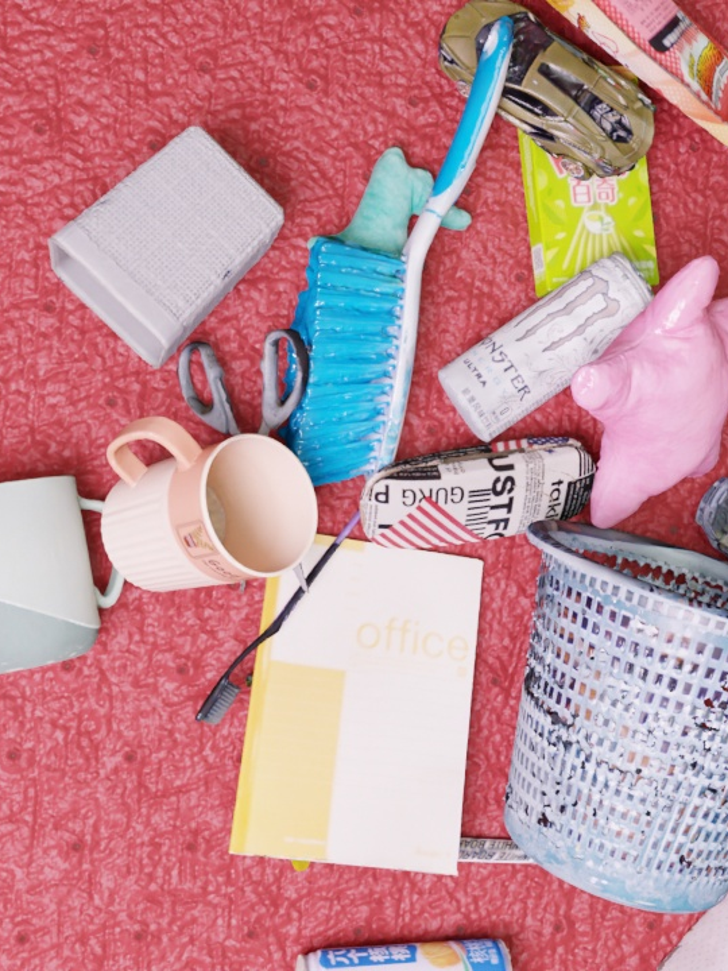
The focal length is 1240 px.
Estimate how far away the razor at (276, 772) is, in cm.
79.7
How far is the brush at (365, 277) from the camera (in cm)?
78.6
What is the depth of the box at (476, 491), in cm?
81.4
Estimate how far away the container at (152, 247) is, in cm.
75.7
